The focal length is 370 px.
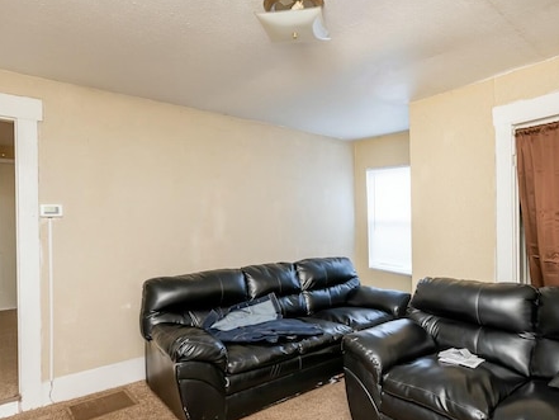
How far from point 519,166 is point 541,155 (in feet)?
0.56

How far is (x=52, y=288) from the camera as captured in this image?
118 inches

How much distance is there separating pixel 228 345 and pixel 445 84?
8.57 feet

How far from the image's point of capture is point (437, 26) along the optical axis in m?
2.02

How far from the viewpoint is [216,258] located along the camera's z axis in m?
3.79

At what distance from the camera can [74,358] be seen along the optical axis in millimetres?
3056

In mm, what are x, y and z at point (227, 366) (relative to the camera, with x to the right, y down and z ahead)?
(-327, 1016, 2427)

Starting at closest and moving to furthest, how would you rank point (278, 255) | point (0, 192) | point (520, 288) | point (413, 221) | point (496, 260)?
point (520, 288), point (496, 260), point (413, 221), point (278, 255), point (0, 192)

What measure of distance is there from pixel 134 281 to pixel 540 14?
344cm

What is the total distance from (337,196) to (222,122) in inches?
71.1

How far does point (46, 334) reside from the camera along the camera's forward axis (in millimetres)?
2969

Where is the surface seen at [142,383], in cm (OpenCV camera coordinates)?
(-113, 146, 321)

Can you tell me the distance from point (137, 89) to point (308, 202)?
220 centimetres

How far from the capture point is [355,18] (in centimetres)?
197

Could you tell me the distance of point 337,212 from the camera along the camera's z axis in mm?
4866

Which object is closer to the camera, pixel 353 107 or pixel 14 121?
pixel 14 121

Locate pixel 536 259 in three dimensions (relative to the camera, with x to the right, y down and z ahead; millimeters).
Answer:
(1891, 363, 2516)

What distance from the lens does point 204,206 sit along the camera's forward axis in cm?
375

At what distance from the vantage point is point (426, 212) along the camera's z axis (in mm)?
3249

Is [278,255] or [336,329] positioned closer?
[336,329]

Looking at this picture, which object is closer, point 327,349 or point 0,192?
point 327,349

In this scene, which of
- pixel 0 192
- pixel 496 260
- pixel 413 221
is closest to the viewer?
pixel 496 260

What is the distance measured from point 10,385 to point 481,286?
3687 millimetres
